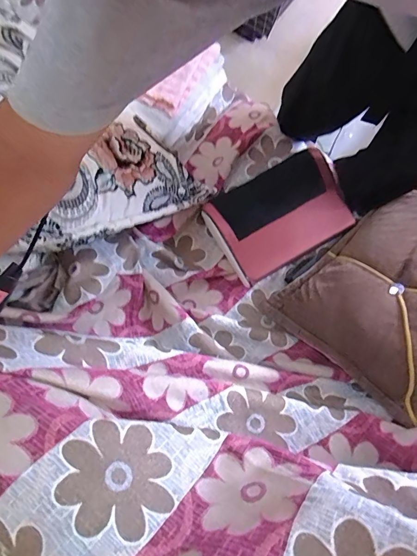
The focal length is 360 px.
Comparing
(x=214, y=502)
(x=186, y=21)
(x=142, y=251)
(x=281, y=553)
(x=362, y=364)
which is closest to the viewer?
(x=186, y=21)

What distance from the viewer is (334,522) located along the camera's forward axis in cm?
39.5

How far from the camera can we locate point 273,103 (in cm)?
137.7

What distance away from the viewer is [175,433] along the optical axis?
1.758 ft

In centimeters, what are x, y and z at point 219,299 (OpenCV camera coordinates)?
(2.6, 5.1, 84.4)

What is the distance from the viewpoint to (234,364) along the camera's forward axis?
735mm

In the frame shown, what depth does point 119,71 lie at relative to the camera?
0.860 ft

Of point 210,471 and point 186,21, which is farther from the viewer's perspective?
point 210,471

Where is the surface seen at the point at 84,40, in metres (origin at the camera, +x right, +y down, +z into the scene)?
(-0.083, -0.159, 0.243)

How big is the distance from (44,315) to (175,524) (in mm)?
394

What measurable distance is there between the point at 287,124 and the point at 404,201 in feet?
1.128

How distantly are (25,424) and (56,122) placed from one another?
38.0 centimetres

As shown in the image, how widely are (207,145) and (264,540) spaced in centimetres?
84.0

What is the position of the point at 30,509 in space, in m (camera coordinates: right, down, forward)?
(-0.214, 0.278, 0.437)

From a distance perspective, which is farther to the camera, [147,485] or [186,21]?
[147,485]

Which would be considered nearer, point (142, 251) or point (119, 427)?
point (119, 427)

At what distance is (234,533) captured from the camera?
1.404 feet

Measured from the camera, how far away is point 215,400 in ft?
2.146

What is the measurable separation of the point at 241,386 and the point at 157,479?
0.793ft

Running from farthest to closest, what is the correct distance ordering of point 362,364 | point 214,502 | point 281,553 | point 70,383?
1. point 362,364
2. point 70,383
3. point 214,502
4. point 281,553

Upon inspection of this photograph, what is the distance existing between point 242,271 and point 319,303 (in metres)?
0.180

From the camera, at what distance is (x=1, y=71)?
0.694 m

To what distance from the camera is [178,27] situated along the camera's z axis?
25.9 centimetres
